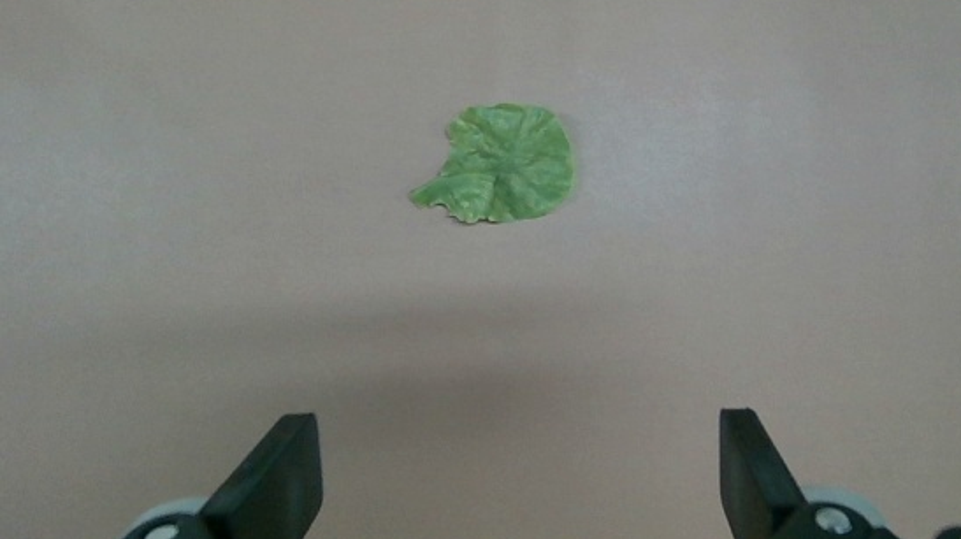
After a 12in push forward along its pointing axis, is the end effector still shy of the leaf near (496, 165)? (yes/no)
yes

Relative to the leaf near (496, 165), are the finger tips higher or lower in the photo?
In the photo, the finger tips appear lower than the leaf near (496, 165).

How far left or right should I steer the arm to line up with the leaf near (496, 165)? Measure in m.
It's 0.05m left.

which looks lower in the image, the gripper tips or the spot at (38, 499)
The spot at (38, 499) is lower in the image.

